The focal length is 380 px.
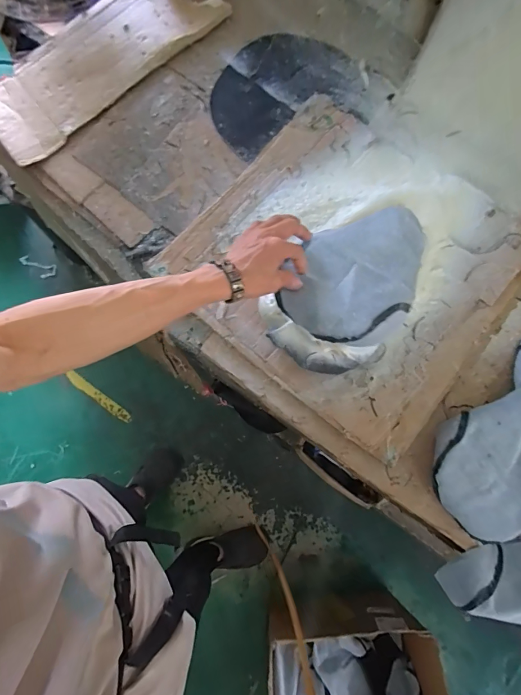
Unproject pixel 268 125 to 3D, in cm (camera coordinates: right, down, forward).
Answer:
(1.6, -48.5, 85.7)

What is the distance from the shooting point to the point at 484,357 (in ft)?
2.374

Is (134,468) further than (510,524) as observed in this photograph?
Yes

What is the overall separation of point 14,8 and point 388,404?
4.045 ft

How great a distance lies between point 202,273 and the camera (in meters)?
0.472

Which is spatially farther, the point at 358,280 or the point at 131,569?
the point at 358,280

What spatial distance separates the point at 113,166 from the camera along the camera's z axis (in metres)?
0.838

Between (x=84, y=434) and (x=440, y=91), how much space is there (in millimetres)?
1493

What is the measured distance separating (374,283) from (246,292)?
21.0cm

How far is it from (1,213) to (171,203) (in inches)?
54.57

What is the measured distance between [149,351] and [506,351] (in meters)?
1.181

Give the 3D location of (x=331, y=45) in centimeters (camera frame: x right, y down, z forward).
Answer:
(16.4, -70.1, 92.3)

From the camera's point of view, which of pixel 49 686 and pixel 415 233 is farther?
pixel 415 233

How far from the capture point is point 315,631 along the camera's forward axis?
966mm

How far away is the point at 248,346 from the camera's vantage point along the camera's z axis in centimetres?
71.3

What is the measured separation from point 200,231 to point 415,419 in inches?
21.66

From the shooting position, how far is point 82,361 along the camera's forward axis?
39.4cm

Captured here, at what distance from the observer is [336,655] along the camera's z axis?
1043mm

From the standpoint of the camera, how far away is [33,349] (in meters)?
0.345

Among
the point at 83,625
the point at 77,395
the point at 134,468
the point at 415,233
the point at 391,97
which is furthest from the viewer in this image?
the point at 77,395

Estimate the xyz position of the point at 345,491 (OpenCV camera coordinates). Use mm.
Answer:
(252, 434, 1109)

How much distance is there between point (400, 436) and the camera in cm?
64.3

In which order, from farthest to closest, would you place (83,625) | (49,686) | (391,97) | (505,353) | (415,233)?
(391,97)
(505,353)
(415,233)
(83,625)
(49,686)
